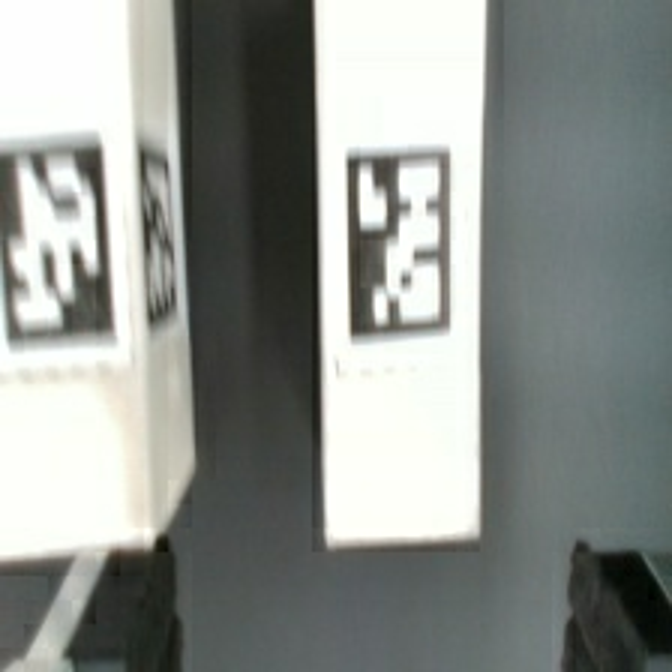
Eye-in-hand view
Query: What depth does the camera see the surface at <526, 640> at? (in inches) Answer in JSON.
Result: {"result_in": 5.0}
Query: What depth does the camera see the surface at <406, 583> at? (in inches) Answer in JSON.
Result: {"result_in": 4.9}
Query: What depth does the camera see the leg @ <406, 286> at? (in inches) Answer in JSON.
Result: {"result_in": 3.5}
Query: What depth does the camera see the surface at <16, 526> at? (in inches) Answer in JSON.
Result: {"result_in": 3.3}
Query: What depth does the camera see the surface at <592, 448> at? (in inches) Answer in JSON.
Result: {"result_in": 5.0}
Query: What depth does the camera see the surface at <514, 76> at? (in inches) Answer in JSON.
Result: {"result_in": 4.6}
